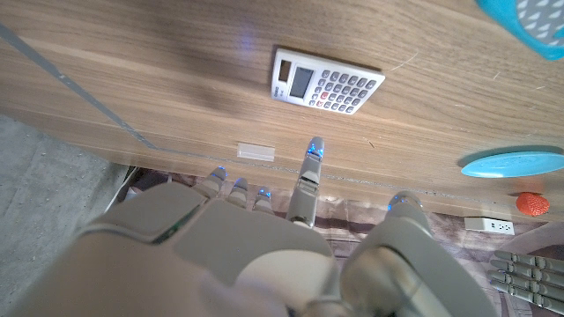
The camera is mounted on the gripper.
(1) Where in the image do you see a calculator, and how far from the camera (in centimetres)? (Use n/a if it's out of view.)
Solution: 326,84, 16.1 cm
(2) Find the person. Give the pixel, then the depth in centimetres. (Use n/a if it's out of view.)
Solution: n/a
